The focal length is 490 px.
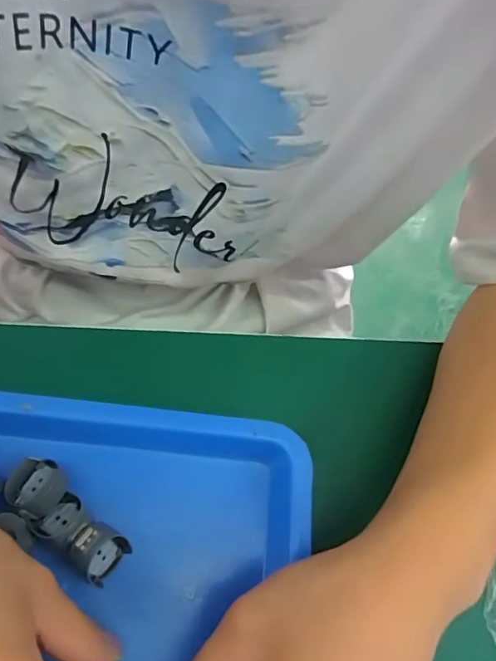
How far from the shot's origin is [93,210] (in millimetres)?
280

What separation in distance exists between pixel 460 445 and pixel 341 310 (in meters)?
0.232

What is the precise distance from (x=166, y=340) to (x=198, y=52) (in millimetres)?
147

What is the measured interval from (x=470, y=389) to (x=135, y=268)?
202mm

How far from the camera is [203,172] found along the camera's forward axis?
264mm

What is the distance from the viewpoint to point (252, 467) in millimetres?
253

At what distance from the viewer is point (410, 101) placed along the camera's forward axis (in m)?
0.229

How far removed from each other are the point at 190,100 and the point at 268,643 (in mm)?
232

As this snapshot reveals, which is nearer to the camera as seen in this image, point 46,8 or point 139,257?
point 46,8

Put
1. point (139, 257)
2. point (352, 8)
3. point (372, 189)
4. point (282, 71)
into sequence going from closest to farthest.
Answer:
1. point (352, 8)
2. point (282, 71)
3. point (372, 189)
4. point (139, 257)

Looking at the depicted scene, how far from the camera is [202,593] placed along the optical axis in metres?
0.225

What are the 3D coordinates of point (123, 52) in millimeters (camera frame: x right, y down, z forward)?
(-55, -113, 226)

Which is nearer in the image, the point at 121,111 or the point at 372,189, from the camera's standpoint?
the point at 121,111

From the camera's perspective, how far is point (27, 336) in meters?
0.278

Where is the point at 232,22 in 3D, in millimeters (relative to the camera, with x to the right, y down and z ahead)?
(-9, -114, 213)

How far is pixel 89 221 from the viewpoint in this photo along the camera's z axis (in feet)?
0.940

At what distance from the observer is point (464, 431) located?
0.232 m

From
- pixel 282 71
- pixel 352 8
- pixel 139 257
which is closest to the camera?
pixel 352 8

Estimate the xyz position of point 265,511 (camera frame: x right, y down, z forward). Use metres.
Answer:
(0.008, 0.095, 0.242)

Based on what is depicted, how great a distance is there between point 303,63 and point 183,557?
22.8 cm

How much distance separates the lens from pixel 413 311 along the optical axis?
3.971 ft

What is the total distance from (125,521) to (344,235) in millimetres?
202

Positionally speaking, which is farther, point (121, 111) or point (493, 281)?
point (493, 281)
